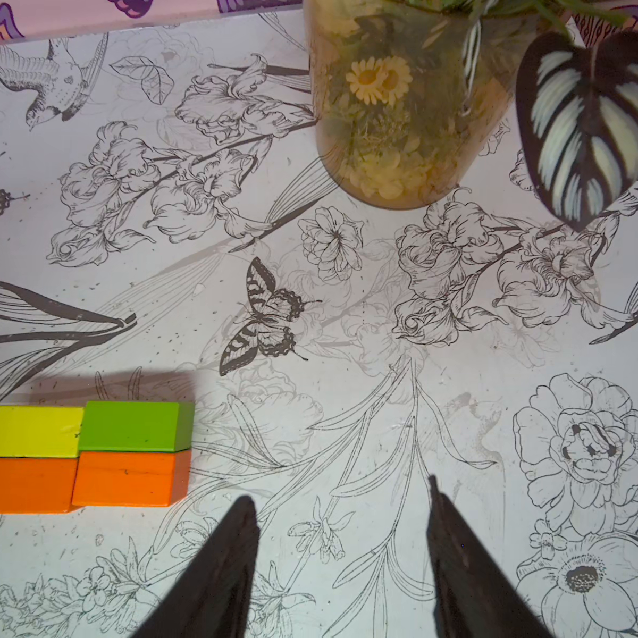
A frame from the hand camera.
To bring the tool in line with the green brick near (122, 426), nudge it left.
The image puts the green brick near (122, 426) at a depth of two hundred thirty-three millimetres.
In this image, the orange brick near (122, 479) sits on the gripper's left.
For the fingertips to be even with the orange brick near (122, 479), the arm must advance ninety-four millimetres.
